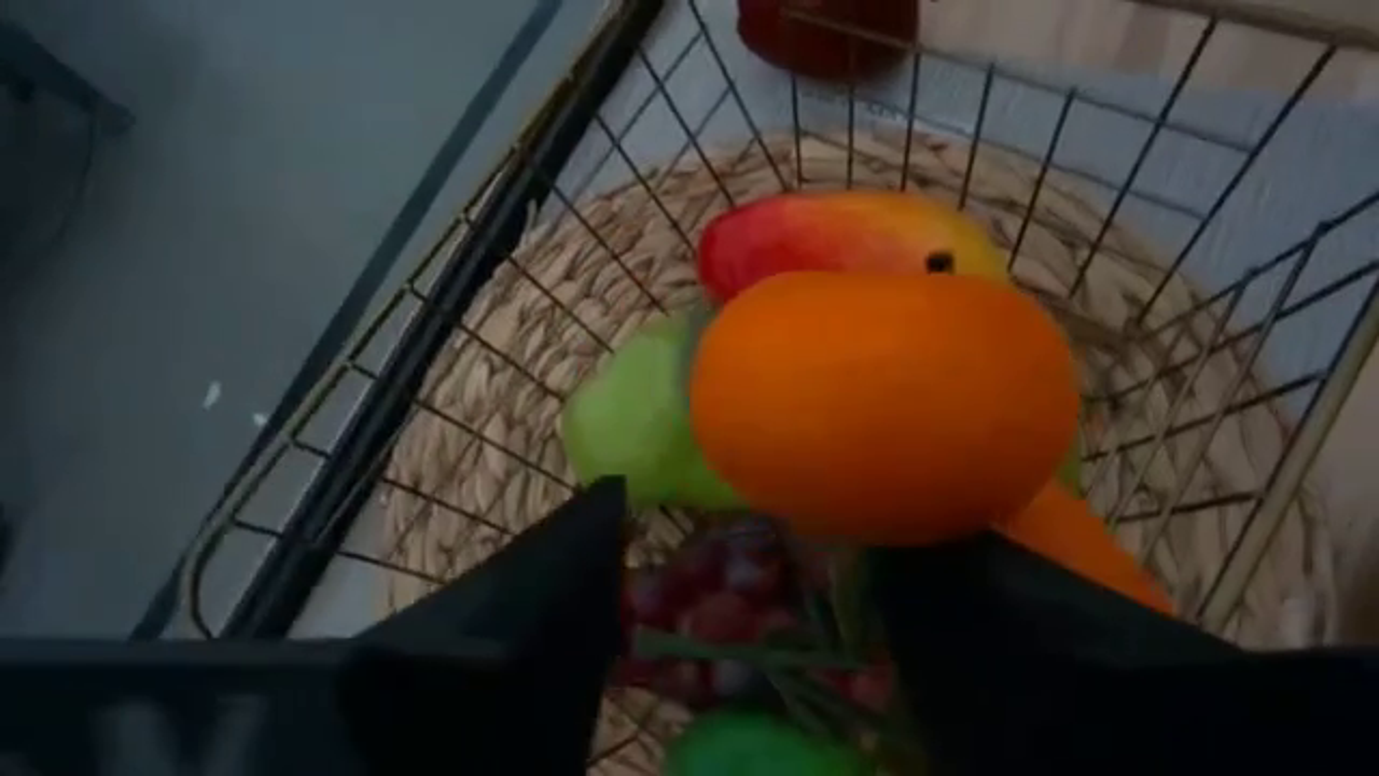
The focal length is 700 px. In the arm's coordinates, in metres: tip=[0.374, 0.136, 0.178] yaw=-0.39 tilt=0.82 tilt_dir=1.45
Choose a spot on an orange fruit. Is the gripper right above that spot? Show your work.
Orange fruit: pixel (884, 399)
Where the gripper would land: (758, 516)
Gap right in the image ≈ 0.021 m
Gap up in the image ≈ -0.002 m
Image right, in the arm's axes = (cos(yaw), sin(yaw)) = (cos(-0.39), sin(-0.39)) = (0.925, -0.380)
Image up, in the arm's axes = (-sin(yaw), cos(yaw)) = (0.380, 0.925)
Move = gap right × image right + gap up × image up = 0.021 × (0.925, -0.380) + (-0.002) × (0.380, 0.925) = (0.019, -0.010) m
Target = tip + move = (0.374, 0.136) + (0.019, -0.010) = (0.393, 0.126) m
Distance to move = √(0.019² + (-0.010)²) = 0.021 m
Lined up (within 0.02 m)? 0.021 ≥ 0.02, so no
